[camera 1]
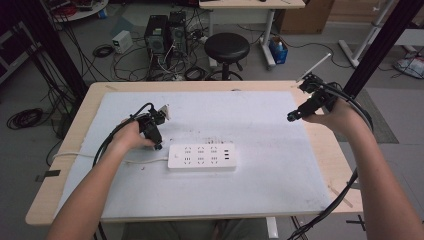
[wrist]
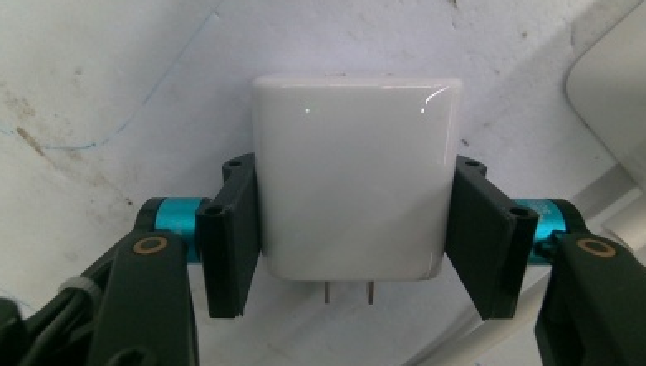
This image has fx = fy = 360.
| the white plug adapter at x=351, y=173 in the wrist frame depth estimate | 6.6 cm. |
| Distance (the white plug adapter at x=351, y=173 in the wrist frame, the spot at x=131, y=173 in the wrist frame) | 7.7 cm. |
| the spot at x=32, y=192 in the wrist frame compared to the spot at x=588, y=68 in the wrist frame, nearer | The spot at x=588, y=68 in the wrist frame. |
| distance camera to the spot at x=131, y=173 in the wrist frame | 10.8 cm. |
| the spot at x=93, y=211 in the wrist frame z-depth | 11.3 cm. |
